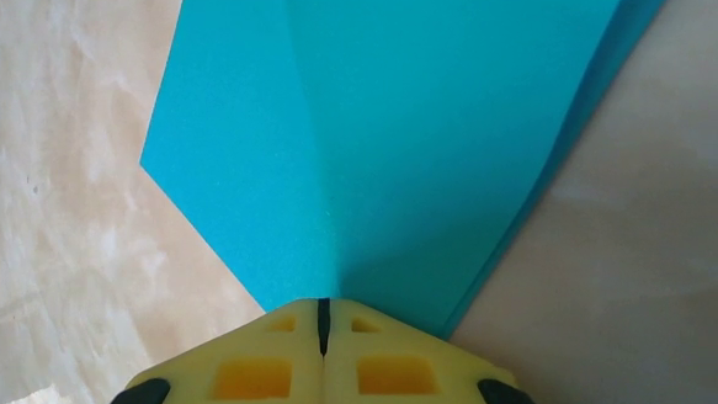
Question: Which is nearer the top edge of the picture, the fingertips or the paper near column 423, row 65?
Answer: the paper near column 423, row 65

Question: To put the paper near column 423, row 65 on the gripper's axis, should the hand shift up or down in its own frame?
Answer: up

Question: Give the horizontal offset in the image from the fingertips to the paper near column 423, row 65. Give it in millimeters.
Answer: 16 mm right

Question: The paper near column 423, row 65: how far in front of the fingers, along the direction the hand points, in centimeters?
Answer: 0.8 cm

